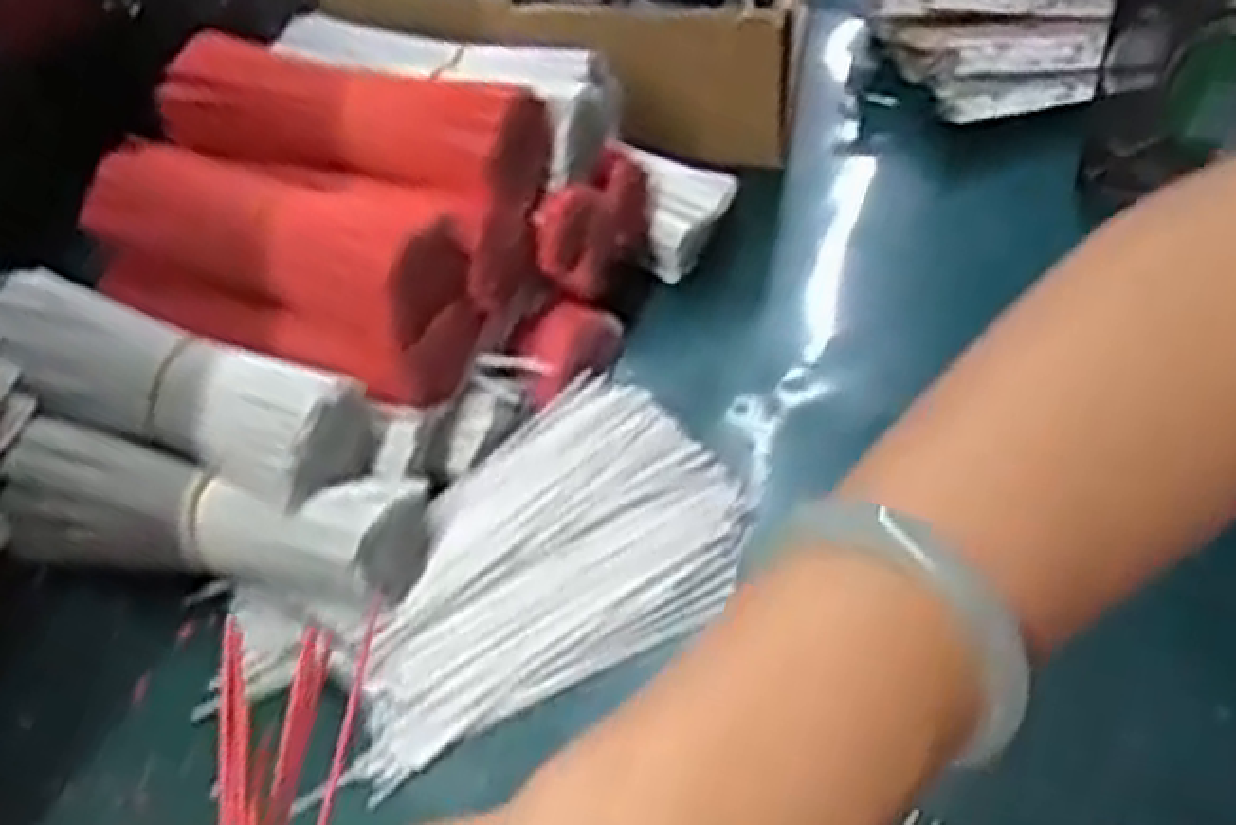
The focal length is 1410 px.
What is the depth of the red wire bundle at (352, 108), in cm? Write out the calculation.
Edges: (162, 83), (550, 155)
True span: about 14.7 cm
Apparent span = sqrt((550 - 162)^2 + (155 - 83)^2) = 395 px
Depth = focal length * true span / apparent span = 1410 * 14.7 / 395 = 52.5 cm
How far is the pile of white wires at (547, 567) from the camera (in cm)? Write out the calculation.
Edges: (347, 777), (728, 468)
True span: about 16.5 cm
Apparent span = sqrt((728 - 347)^2 + (777 - 468)^2) = 491 px
Depth = focal length * true span / apparent span = 1410 * 16.5 / 491 = 47.4 cm
